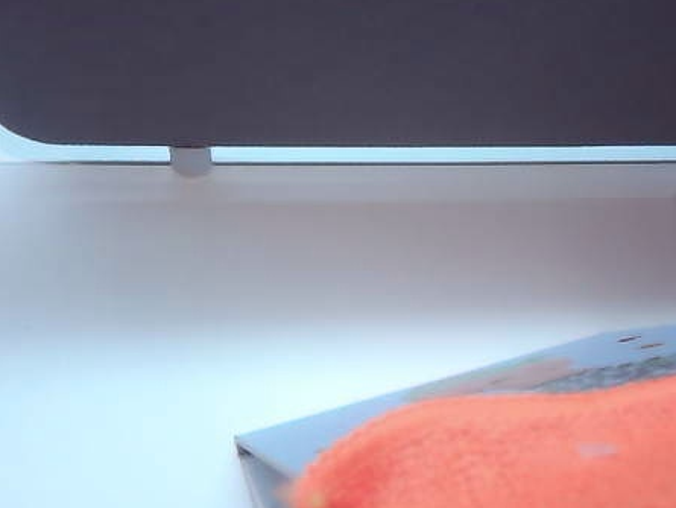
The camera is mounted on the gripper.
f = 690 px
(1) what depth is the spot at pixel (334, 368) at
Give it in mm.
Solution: 330mm
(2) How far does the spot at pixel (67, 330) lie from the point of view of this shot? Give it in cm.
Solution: 33cm
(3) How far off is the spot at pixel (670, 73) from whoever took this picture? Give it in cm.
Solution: 39cm
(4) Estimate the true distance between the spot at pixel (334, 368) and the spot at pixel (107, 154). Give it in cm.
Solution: 20cm
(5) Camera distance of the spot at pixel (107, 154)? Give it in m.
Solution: 0.42m
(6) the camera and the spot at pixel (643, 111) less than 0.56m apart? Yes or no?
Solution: yes
